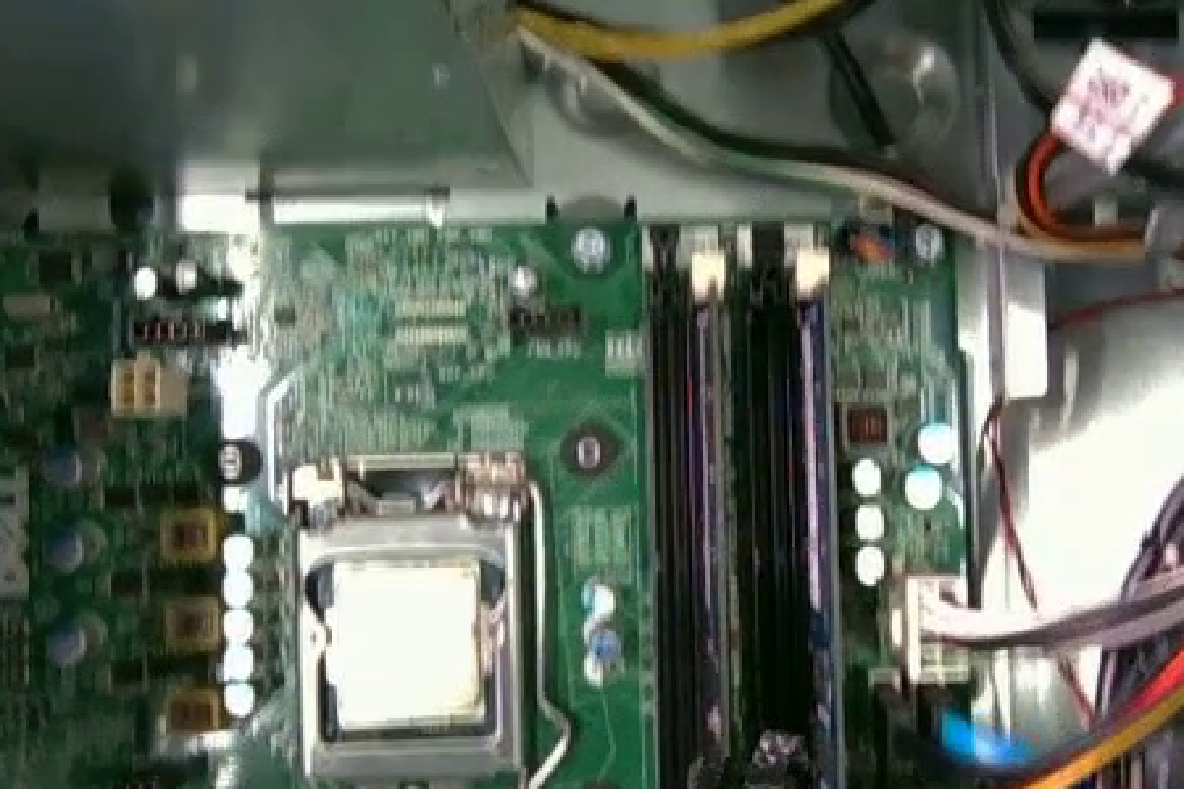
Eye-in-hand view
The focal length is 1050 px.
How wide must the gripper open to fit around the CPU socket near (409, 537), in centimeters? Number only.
4.5
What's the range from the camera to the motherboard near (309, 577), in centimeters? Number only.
21.3
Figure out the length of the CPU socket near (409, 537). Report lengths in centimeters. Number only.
6.6
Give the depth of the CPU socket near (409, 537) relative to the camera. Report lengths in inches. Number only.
8.5
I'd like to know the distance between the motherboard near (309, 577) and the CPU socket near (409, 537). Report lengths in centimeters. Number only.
2.2
